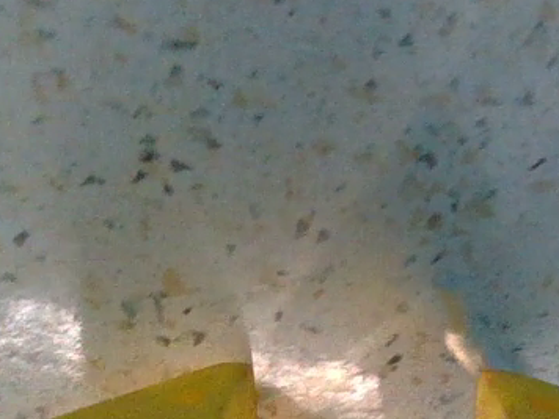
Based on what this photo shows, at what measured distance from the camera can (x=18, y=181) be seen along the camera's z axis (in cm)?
8.1

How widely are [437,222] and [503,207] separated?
0.010 m

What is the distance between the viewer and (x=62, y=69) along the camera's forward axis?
0.246ft

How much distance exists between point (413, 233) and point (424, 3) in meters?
0.032

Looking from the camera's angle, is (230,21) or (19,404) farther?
(19,404)

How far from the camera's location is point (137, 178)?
81mm

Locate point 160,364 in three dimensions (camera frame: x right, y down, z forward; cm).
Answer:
(-1.7, 2.3, 9.4)

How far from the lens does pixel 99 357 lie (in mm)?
93

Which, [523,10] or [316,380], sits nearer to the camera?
[523,10]

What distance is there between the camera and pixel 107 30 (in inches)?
2.89

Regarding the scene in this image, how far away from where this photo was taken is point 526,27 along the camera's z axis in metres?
0.076

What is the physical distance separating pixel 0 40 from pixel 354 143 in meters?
0.044

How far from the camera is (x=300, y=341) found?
0.094m

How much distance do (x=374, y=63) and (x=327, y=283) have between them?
0.033m

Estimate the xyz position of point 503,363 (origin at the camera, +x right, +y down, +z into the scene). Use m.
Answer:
(0.037, 0.026, 0.099)

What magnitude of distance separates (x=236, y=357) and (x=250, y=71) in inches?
1.70

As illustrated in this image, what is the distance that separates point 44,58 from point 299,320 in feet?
0.162

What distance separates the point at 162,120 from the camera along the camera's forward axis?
78 mm

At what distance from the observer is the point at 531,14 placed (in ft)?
0.246

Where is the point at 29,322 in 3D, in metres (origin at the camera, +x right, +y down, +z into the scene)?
(-0.034, 0.015, 0.090)

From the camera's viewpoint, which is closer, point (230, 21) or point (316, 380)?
point (230, 21)
